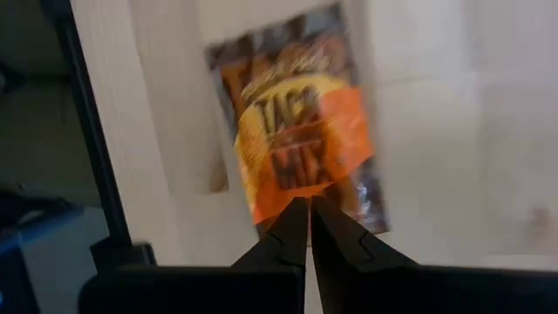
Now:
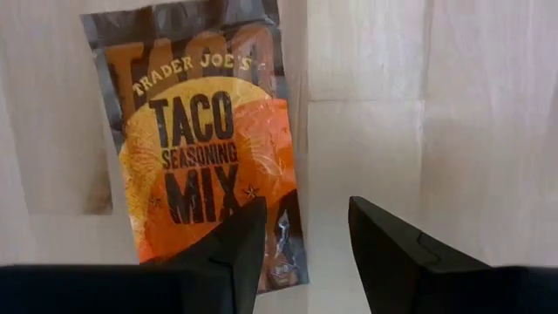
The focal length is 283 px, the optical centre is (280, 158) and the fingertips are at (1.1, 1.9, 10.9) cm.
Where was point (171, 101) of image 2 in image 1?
[270, 99]
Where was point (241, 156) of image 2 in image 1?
[326, 134]
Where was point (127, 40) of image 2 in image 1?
[235, 59]
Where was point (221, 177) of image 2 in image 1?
[313, 151]
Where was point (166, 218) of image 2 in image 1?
[274, 187]
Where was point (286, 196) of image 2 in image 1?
[365, 161]
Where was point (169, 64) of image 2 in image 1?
[267, 72]
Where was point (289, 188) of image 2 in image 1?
[367, 156]
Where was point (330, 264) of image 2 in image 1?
[407, 214]
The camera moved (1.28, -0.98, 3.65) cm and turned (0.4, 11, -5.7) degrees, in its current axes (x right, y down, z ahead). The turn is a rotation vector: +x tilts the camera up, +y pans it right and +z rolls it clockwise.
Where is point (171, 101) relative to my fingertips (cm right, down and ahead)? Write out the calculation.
Same point in image 1: (270, 99)
Lens distortion: small
With the camera's turn undone = (270, 99) rotated by (-0.4, -11, 5.7) degrees = (221, 96)
Disparity in x = 221 - 171 = 50 px
Pixels from centre = 221 - 280 = -59 px
Depth = (focal length * move right - pixels from centre * move ahead) / disparity = (283 * 1.28 - (-59) * 3.65) / 50 = (362.24 - (-215.35)) / 50 = 577.59 / 50 = 11.6 cm
Right of the camera = (x - centre x) * depth / focal length = (171 - 280) * 11.6 / 283 = -4.5 cm
Down from the camera = (y - centre y) * depth / focal length = (101 - 158) * 11.6 / 283 = -2.3 cm
From the fingertips = (right, down, depth) - fingertips = (-4.5, -2.3, 11.6) - (1.1, 1.9, 10.9) = (-5.6, -4.2, 0.7) cm
Between the fingers? no
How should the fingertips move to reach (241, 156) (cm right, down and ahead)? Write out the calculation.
Same point in image 1: (326, 134)
Lens distortion: small
With the camera's turn undone = (326, 134) rotated by (-0.4, -11, 5.7) degrees = (273, 138)
Disparity in x = 273 - 241 = 32 px
Pixels from centre = 273 - 280 = -7 px
Depth = (focal length * move right - pixels from centre * move ahead) / disparity = (283 * 1.28 - (-7) * 3.65) / 32 = (362.24 - (-25.55)) / 32 = 387.79 / 32 = 12.1 cm
Right of the camera = (x - centre x) * depth / focal length = (241 - 280) * 12.1 / 283 = -1.7 cm
Down from the camera = (y - centre y) * depth / focal length = (156 - 158) * 12.1 / 283 = -0.1 cm
From the fingertips = (right, down, depth) - fingertips = (-1.7, -0.1, 12.1) - (1.1, 1.9, 10.9) = (-2.8, -2.0, 1.2) cm
Between the fingers? no
